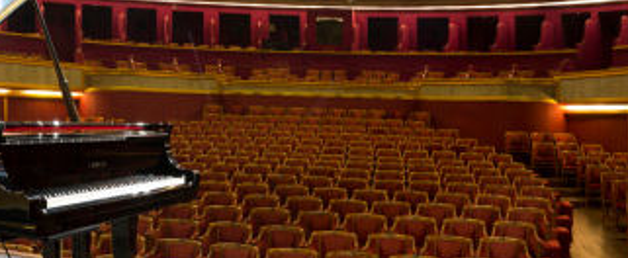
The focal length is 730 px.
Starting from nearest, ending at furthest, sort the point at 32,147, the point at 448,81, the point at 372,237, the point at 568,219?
1. the point at 32,147
2. the point at 372,237
3. the point at 568,219
4. the point at 448,81

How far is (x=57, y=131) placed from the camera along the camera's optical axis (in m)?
3.00

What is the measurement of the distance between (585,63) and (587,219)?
22.0ft

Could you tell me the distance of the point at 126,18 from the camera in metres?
16.1

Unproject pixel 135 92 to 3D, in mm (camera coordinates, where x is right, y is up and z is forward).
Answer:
(-3191, 659, 13032)

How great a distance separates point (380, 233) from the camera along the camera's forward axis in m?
5.62

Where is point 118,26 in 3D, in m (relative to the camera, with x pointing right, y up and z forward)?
(-4.31, 2.27, 15.92)

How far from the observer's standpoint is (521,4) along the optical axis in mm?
15518

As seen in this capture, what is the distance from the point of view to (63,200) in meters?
2.23

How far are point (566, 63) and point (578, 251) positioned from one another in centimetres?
764

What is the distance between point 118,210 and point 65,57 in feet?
45.7

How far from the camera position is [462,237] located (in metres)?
5.33

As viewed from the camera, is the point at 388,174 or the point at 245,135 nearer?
the point at 388,174

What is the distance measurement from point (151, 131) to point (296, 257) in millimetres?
1951

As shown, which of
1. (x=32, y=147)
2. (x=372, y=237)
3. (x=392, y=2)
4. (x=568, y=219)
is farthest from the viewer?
(x=392, y=2)

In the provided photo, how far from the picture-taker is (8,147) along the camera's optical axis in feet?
7.71

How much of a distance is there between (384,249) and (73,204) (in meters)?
3.31

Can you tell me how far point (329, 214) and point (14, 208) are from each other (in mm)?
4153

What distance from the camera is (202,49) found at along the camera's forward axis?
602 inches

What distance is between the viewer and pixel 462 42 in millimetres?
16461

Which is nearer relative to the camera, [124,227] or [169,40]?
[124,227]

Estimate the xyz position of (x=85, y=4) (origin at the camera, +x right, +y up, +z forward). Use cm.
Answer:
(-500, 272, 1574)

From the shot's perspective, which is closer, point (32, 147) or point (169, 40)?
point (32, 147)
